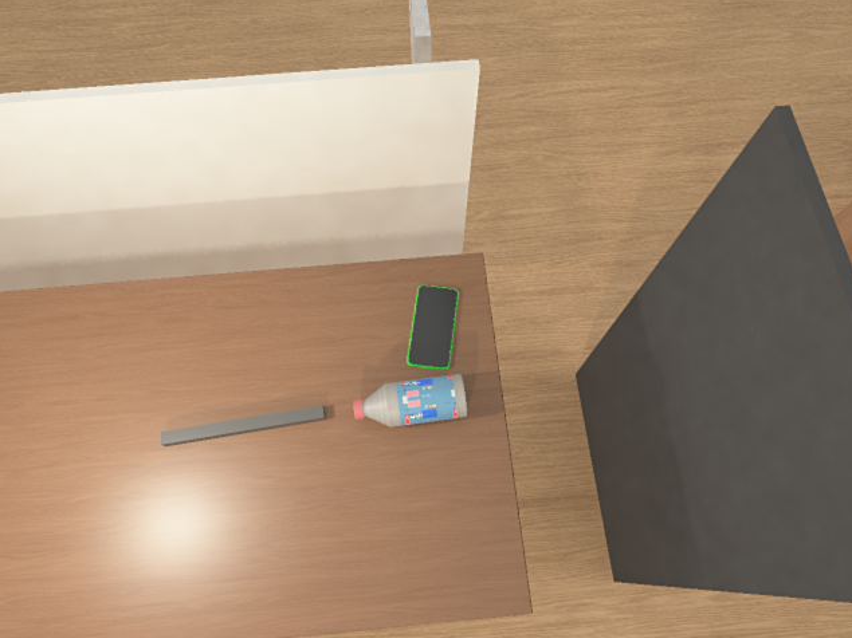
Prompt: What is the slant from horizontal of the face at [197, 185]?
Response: roughly 90 degrees

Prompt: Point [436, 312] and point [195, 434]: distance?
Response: roughly 427 millimetres

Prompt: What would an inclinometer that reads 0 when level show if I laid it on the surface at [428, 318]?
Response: roughly 0 degrees

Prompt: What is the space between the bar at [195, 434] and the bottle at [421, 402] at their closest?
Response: roughly 50 millimetres

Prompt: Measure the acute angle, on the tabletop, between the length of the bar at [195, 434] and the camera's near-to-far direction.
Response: roughly 82 degrees

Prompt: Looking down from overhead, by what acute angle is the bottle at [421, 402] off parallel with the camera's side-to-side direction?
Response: roughly 8 degrees

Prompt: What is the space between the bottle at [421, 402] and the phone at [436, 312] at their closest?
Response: roughly 26 millimetres

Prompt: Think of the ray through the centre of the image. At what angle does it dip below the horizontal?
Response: roughly 68 degrees

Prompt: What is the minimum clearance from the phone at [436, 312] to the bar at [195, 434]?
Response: roughly 151 millimetres

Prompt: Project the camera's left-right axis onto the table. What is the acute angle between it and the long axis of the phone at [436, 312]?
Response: roughly 82 degrees

